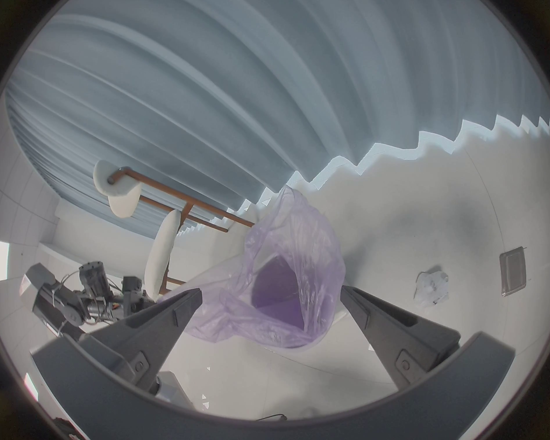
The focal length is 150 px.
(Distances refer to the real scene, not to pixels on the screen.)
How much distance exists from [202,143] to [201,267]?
97.7 centimetres

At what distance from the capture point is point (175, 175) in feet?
2.333

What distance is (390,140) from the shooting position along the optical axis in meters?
0.431

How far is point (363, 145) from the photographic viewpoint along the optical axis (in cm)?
46.2

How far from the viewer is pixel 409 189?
1.263ft

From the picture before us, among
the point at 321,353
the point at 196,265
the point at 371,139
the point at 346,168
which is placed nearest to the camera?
the point at 321,353

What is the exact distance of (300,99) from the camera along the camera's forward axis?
0.386m

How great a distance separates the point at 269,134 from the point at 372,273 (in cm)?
54.3

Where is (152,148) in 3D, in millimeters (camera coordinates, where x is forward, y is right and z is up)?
(577, -611, 354)

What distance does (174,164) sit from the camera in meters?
0.675

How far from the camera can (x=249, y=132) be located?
20.86 inches

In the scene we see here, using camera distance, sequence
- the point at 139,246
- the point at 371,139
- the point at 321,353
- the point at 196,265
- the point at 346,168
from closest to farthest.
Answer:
the point at 321,353, the point at 371,139, the point at 346,168, the point at 196,265, the point at 139,246

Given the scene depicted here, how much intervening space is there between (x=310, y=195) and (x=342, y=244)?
27.1cm

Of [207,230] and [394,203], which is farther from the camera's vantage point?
[207,230]

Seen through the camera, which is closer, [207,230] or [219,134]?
[219,134]

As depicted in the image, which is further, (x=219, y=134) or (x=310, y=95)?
(x=219, y=134)

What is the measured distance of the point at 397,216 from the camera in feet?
1.296

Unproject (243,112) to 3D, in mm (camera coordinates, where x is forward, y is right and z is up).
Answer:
(381, -93, 318)

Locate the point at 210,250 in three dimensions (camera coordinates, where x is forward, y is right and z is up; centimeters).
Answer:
(114.0, -51.7, -24.6)

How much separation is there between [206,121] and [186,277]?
1434 mm

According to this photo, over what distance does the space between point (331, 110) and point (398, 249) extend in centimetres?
44.1

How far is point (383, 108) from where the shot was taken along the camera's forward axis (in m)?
0.329

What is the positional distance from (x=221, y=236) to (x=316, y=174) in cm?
81.3
